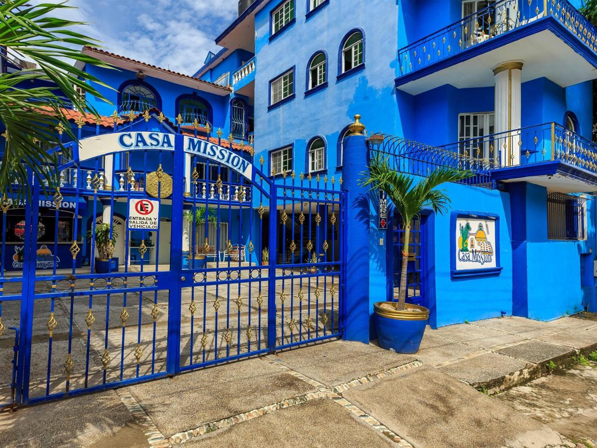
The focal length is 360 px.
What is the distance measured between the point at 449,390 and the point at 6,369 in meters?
5.48

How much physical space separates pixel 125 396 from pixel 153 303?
532 centimetres

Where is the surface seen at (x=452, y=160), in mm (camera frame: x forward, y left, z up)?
(8367, -3498, 1457)

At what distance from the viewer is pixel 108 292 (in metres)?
3.57

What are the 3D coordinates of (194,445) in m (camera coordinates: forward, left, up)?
(3.05, 0.88, -1.87)

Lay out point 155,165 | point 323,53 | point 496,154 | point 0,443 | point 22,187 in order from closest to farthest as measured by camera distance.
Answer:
point 0,443, point 22,187, point 496,154, point 323,53, point 155,165

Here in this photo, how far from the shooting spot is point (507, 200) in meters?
9.12

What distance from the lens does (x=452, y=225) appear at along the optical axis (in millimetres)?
7560

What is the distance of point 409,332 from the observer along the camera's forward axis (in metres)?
5.51

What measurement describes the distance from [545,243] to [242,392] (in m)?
8.83

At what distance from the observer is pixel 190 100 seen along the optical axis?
20025mm

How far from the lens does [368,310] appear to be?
598cm

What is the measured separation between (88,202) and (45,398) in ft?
46.3

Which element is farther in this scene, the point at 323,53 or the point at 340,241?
the point at 323,53

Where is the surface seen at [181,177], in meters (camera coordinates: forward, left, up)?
(4.35, 1.42, 0.56)

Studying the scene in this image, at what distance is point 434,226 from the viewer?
7.19m

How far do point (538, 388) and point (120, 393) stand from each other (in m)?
5.47

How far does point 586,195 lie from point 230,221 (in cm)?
1182

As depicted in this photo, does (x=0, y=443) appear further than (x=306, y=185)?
No

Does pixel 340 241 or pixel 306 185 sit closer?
pixel 340 241

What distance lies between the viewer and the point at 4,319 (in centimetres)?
679

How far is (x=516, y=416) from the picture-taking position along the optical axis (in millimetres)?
4068

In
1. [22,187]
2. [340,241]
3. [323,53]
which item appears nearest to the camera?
[22,187]
